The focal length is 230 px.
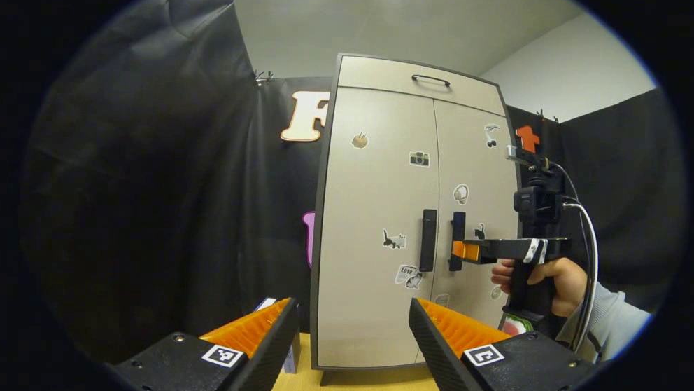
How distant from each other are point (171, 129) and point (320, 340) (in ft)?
2.293

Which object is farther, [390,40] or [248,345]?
[390,40]

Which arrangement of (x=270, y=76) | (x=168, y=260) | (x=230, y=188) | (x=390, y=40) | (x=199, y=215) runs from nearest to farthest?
(x=168, y=260) → (x=199, y=215) → (x=230, y=188) → (x=270, y=76) → (x=390, y=40)

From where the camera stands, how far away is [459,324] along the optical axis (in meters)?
0.094

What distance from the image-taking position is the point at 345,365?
1.287 ft

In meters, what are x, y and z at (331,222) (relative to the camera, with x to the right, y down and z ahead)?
(-0.032, 0.062, 0.449)

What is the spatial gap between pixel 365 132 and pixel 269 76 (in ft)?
2.970

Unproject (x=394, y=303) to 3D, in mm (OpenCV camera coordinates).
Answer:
(101, 266, 426)

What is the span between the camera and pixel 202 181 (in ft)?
2.062

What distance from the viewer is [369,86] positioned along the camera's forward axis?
20.49 inches

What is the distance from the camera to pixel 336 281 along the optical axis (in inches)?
16.84

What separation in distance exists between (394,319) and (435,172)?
1.278 ft

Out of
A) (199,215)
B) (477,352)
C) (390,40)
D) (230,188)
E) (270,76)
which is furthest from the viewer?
(390,40)

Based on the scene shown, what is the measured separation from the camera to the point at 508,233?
0.466 m

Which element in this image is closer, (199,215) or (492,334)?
(492,334)

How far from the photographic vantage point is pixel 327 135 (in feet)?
1.584

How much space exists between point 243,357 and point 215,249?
0.783 m

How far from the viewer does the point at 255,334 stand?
9.0cm

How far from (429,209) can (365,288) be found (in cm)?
22.6

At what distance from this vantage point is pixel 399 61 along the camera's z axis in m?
0.550

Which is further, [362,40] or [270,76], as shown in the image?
[362,40]

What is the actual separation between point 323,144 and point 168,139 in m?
0.424

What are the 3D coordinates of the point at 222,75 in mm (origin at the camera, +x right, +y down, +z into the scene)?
(-455, -498, 608)
